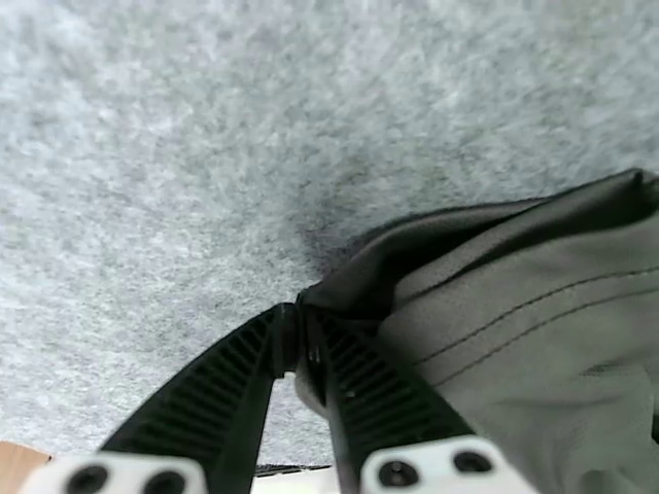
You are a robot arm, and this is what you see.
Which is farther out, the grey table @ column 154, row 153 or the olive shirt @ column 515, row 340? -> Looks like the olive shirt.
Please compute the straight-line distance between the grey table @ column 154, row 153 and the olive shirt @ column 515, row 340. [centimeters] -> Estimated: 10.6 centimetres.
camera to the surface at column 477, row 272 distance pls
[centimeters] -> About 12.0 centimetres from the camera.
